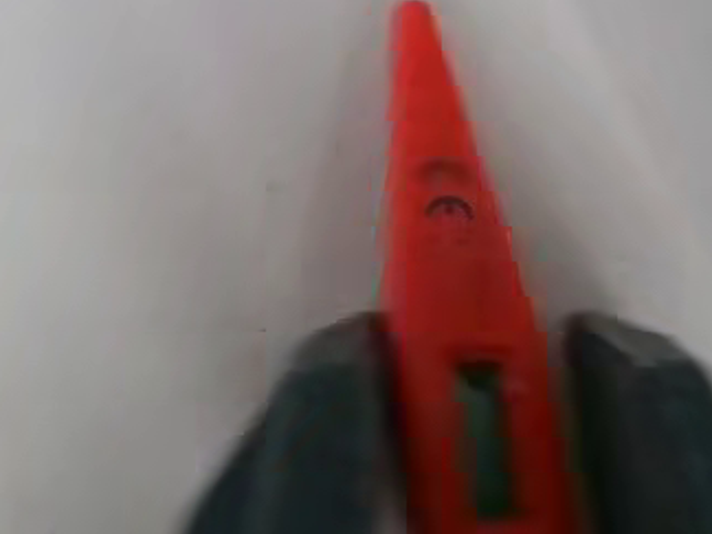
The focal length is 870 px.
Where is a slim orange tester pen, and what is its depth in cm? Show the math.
Position in the image: (447, 273)
Endpoints: (393, 365), (546, 348)
Apparent span = √((546 - 393)² + (365 - 348)²) = 154 px
Actual span ≈ 1.5 cm
Distance from the camera = focal length · actual span / apparent span = 870 · 1.5 / 154 = 8.5 cm
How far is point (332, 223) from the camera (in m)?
0.104
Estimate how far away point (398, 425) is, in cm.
8.4
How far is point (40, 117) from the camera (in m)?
0.107
